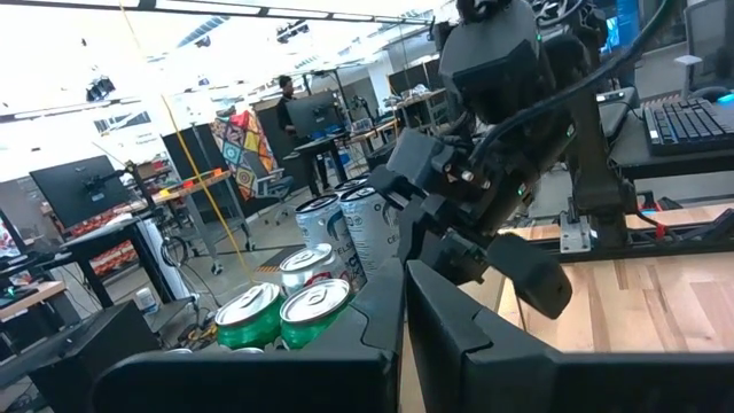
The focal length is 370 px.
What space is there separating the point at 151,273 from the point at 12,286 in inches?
36.35

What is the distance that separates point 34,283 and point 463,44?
2940 millimetres

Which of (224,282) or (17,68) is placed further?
(17,68)

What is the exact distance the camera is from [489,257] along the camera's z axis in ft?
0.761

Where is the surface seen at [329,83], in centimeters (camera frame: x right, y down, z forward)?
(-58.5, -182.7, 535.3)

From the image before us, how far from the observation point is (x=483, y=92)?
236mm

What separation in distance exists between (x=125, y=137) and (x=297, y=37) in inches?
104.41

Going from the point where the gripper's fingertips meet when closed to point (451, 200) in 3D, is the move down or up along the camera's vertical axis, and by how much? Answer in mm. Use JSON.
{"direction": "up", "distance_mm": 26}

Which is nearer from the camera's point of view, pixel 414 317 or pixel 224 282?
pixel 414 317

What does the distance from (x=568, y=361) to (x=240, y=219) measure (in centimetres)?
460.5

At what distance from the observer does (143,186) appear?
9.673ft

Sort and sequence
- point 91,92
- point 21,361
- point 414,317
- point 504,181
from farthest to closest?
point 91,92 > point 21,361 > point 504,181 > point 414,317

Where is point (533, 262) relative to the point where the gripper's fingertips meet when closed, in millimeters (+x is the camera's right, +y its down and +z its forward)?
(84, 11, 104)

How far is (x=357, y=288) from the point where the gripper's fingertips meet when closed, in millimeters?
323

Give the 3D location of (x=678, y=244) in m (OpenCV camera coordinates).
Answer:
(0.506, 0.058, 0.603)

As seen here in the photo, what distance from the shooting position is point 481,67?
0.734 ft

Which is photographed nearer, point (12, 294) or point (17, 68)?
point (12, 294)

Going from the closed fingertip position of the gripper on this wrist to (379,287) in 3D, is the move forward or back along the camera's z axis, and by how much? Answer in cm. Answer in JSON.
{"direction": "back", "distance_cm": 2.6}

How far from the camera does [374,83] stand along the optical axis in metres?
5.442

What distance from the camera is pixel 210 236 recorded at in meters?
4.087

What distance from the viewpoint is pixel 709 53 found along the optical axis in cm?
271.6

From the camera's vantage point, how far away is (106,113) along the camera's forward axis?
15.204 ft

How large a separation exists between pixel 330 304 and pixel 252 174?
536.5 cm

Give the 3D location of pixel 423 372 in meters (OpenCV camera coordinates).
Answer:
(0.012, 0.036, 0.081)

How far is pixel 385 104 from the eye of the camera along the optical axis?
5.439 meters

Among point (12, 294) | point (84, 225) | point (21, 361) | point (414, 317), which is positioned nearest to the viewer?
point (414, 317)

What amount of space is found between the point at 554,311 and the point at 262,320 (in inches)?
8.15
